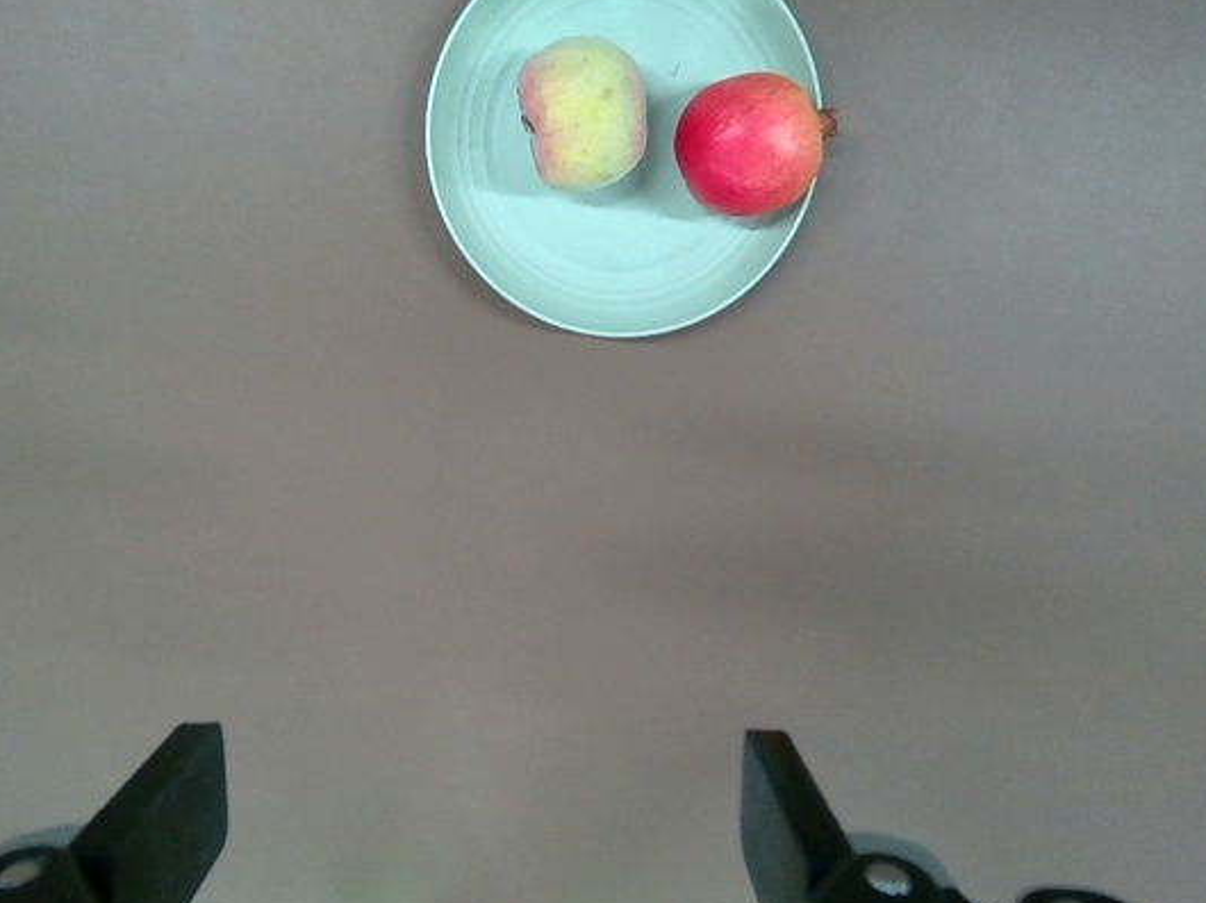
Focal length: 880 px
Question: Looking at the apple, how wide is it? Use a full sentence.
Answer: The real-world width of the apple is close to 3.1 in.

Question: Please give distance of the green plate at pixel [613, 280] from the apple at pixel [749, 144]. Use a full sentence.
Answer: The segment joining the green plate and the apple has a length of 4.7 in.

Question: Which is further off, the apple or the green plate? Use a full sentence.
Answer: Checking the apple against the green plate, the farther from the camera turns out to be the green plate.

